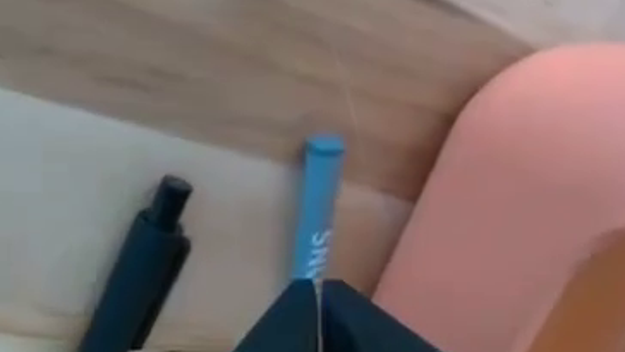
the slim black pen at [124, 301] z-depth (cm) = 12
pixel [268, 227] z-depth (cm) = 13
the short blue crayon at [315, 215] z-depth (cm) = 13
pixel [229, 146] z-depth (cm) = 12
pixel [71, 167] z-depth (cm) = 10
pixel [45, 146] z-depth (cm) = 10
